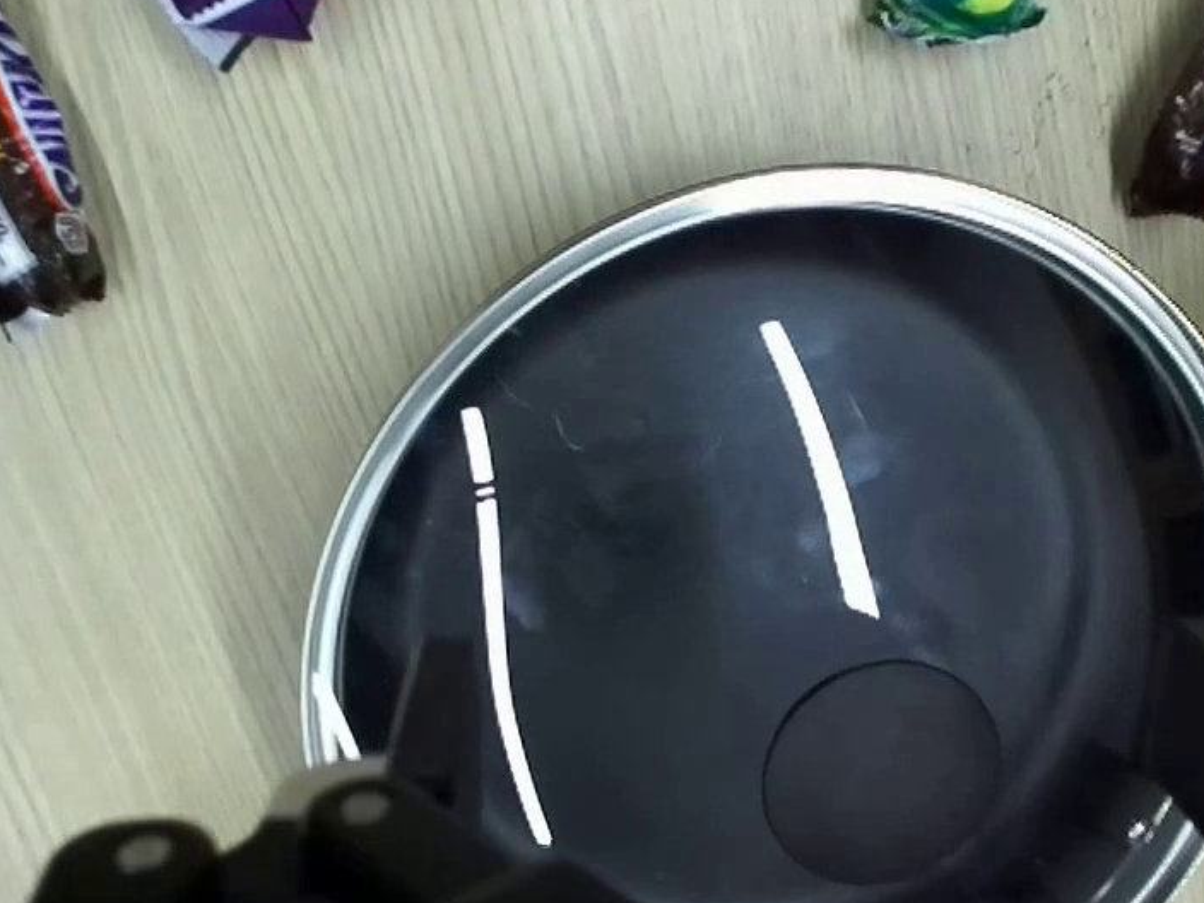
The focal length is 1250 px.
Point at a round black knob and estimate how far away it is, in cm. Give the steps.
Location: (883, 770)
Opposite edges: (778, 841), (984, 708)
Size in the image = sqrt((984 - 778)^2 + (841 - 708)^2) = 245 px
Physical size: about 5.8 cm
Depth = focal length * physical size / size in the image = 1250 * 5.8 / 245 = 29.6 cm
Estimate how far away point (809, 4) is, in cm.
35.8
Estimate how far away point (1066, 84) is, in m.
0.375
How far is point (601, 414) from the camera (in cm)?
37.9
